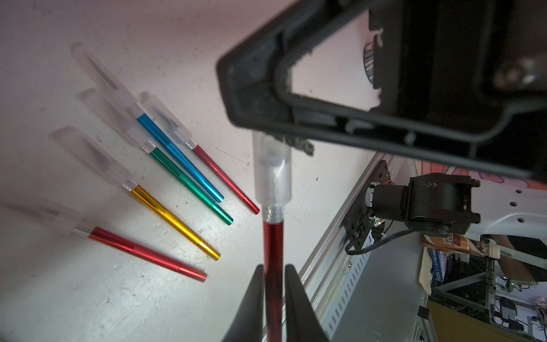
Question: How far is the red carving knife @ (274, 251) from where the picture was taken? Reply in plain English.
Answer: Roughly 7.3 cm.

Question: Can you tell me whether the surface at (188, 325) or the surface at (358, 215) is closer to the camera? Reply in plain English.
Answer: That would be the surface at (188, 325).

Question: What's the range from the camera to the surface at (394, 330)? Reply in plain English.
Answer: About 45.8 cm from the camera.

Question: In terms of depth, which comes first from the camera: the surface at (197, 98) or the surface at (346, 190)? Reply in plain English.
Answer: Looks like the surface at (197, 98).

